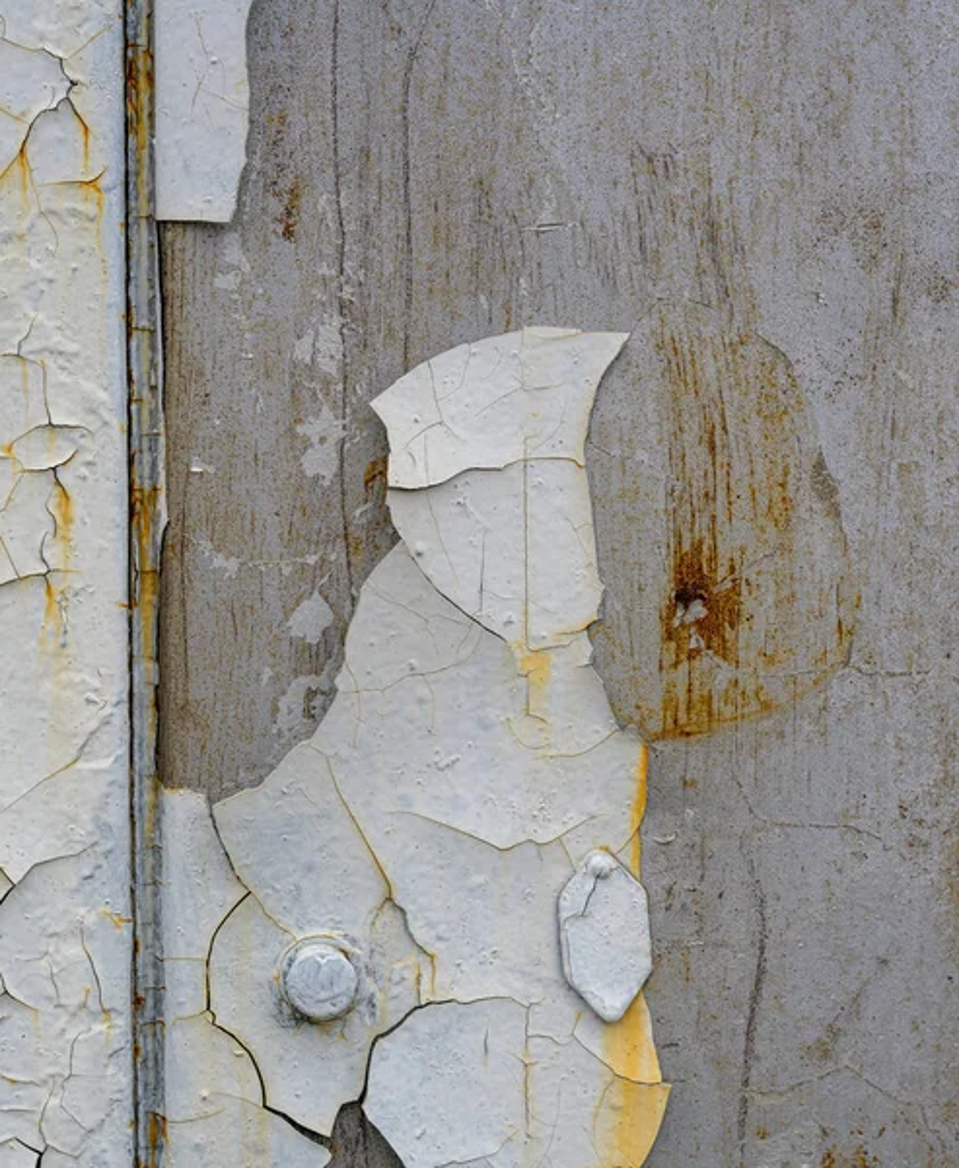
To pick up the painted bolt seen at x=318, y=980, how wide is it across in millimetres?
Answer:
About 21 millimetres.
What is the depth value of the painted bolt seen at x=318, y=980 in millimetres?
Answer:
Estimated at 534 millimetres.
